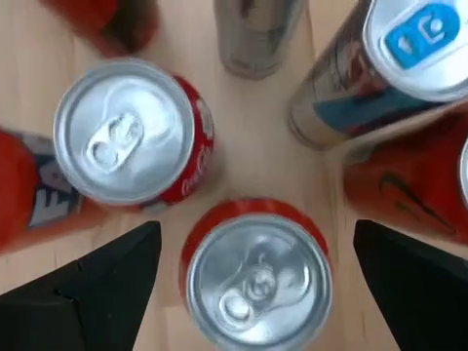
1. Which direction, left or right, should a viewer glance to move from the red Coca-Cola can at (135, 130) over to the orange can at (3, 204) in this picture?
left
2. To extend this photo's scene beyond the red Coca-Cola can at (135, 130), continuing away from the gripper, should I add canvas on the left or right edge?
left
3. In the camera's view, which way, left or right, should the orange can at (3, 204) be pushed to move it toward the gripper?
right
